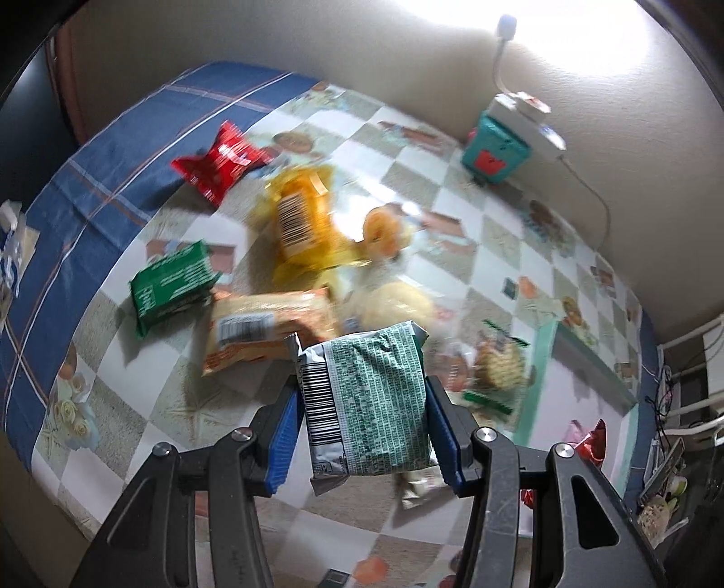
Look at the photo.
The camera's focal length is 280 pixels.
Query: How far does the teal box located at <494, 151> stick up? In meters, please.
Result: ~0.079 metres
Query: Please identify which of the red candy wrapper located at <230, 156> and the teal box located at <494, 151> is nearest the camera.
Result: the red candy wrapper
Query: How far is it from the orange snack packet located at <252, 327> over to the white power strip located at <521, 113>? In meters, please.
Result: ~0.390 metres
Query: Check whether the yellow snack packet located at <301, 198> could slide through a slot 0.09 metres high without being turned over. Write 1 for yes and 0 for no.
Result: 1
